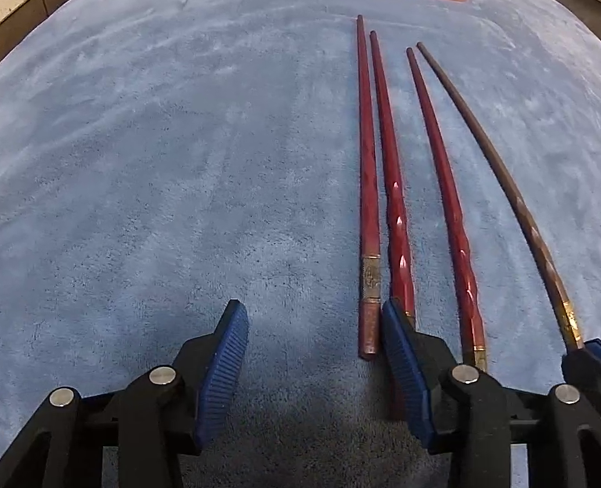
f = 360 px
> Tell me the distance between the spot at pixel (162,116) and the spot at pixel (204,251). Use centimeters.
Straight line: 8.2cm.
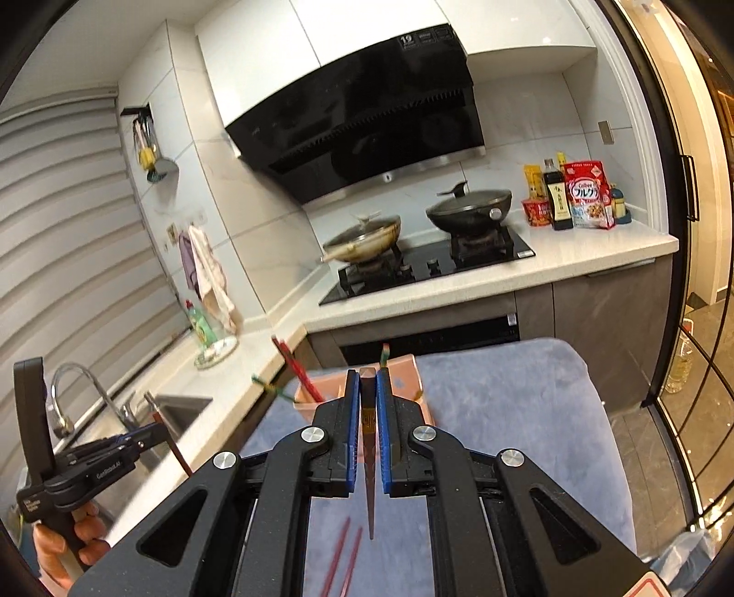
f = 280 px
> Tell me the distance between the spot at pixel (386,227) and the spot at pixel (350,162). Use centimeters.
Straight line: 37.2cm.
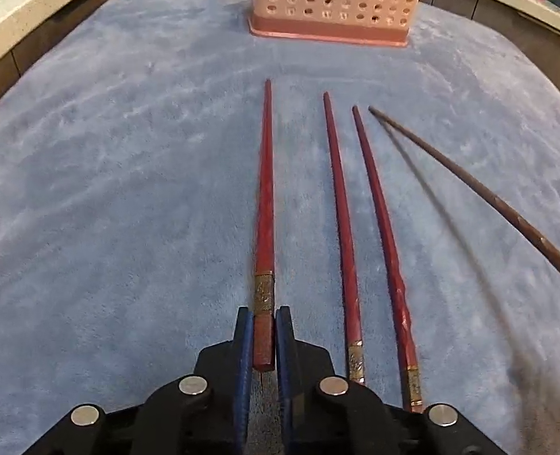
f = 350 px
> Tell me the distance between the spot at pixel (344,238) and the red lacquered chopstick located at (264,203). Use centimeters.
Straight line: 5.0cm.
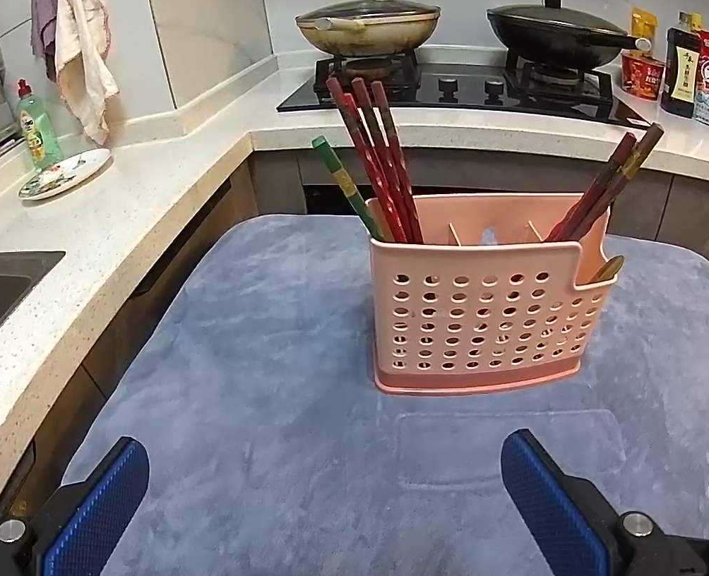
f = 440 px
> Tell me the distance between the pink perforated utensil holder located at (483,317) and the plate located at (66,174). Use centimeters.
Straight line: 78.2cm.
